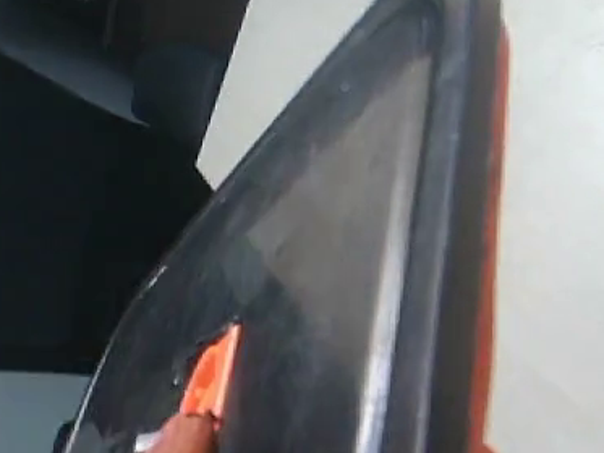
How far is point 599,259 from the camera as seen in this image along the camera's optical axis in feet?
1.212

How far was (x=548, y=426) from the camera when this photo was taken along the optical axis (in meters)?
0.377

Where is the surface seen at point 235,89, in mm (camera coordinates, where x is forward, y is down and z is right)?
(741, -126, -61)

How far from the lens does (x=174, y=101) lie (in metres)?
0.871

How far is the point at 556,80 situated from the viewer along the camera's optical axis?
0.409m

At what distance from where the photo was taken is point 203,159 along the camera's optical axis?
2.547ft

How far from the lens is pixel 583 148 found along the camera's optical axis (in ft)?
1.271

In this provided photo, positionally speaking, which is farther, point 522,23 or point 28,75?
point 28,75

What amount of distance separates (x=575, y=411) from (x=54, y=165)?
0.779 meters

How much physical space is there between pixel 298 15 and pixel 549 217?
33.2 centimetres

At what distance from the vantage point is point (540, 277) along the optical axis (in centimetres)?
39.7

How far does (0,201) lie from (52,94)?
14.8cm

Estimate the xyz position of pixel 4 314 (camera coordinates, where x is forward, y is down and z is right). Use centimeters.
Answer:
(105.0, 11.6, -39.0)

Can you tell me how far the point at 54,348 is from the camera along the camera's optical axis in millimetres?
1099

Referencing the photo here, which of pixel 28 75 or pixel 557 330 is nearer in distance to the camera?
pixel 557 330

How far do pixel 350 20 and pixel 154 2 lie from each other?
38.21 inches

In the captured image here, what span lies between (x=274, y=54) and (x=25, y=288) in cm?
54.7

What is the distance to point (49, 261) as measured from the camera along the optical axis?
41.07 inches

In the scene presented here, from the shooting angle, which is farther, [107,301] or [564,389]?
[107,301]

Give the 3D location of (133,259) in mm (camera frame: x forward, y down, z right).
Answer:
(1084, 45, -229)
